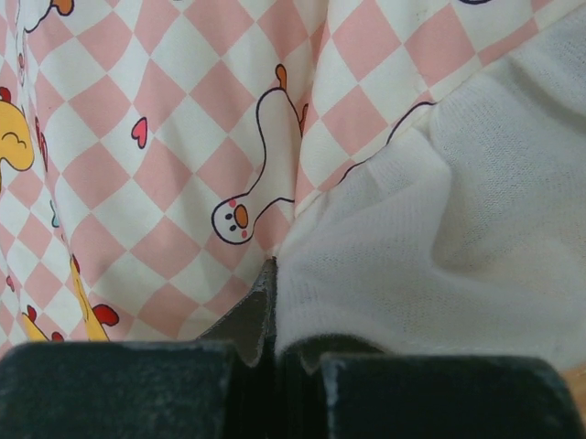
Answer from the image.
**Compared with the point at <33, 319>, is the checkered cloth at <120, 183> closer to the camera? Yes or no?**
Yes.

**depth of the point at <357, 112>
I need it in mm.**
About 140 millimeters.

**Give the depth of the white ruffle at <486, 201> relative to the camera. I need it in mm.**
About 129 millimeters.

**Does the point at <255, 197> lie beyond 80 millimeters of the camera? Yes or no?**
Yes.

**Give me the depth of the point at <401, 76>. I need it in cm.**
About 13.6 centimeters.

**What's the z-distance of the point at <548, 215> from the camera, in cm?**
About 12.9 centimeters.

